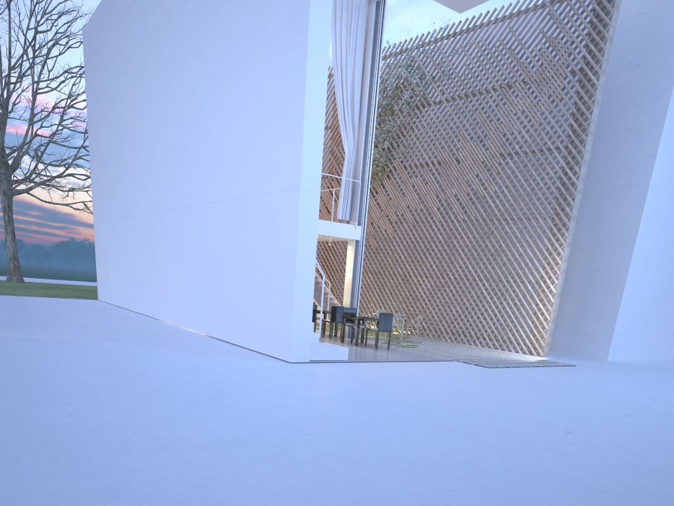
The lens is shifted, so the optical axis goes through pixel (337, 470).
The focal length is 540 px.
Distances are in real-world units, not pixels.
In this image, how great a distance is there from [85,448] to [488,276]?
6718mm

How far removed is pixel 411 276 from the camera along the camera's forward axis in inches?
339

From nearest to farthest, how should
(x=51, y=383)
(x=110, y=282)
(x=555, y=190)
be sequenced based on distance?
1. (x=51, y=383)
2. (x=555, y=190)
3. (x=110, y=282)

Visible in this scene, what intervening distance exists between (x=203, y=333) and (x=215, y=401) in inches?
140

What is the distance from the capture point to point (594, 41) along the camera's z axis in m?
6.12

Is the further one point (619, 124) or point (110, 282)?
point (110, 282)

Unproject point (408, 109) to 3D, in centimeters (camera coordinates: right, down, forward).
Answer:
(107, -540, 809)

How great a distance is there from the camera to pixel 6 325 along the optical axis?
5.69m

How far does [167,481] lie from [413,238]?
301 inches

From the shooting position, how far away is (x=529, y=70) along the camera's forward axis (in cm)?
666

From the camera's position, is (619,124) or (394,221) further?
(394,221)

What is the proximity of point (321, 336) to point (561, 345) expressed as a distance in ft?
11.7

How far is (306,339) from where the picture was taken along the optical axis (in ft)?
15.7

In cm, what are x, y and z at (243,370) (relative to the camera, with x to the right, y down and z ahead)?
(-72, -78, 422)

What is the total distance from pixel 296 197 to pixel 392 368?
1638 millimetres

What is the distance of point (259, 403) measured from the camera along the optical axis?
125 inches

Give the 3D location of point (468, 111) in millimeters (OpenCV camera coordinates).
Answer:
(1809, -4919, 7422)

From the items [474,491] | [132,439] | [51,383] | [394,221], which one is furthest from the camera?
[394,221]

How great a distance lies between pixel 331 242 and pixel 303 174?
19.5ft

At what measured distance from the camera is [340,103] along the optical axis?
6.32 metres

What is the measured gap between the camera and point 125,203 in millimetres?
8306

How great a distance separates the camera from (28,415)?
2.53 meters
